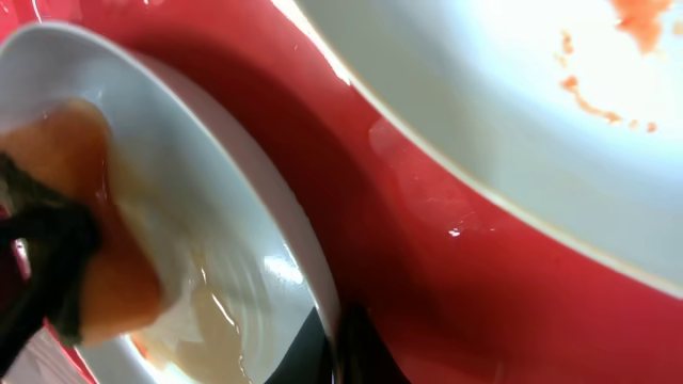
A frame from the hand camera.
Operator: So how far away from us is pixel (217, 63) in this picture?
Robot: 95 mm.
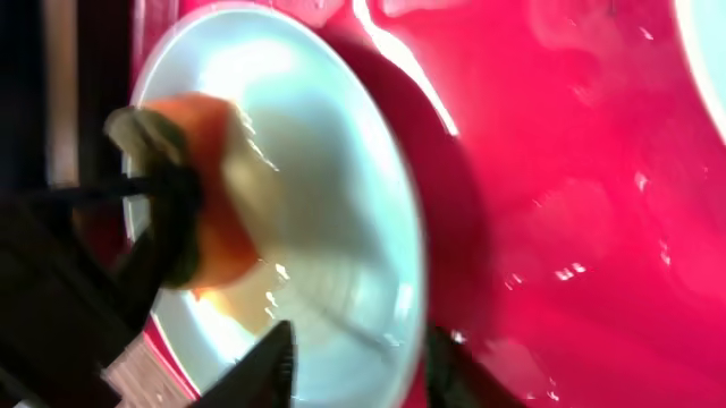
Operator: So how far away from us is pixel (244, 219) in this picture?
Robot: 172 mm.
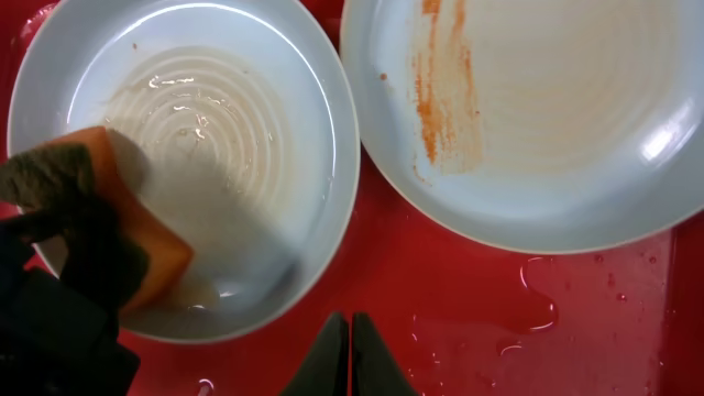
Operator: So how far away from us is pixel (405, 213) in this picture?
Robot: 188 mm.
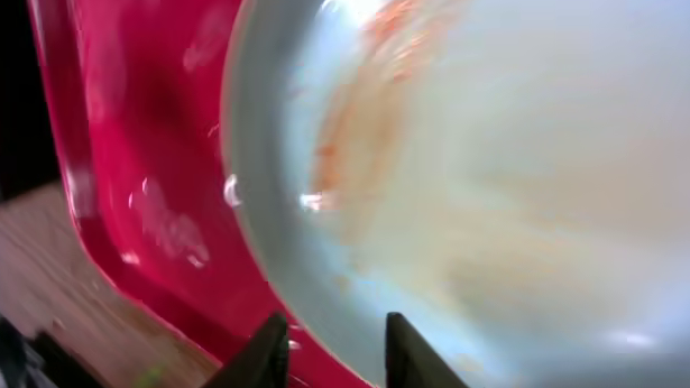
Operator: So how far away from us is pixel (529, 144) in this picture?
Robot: 113 mm.
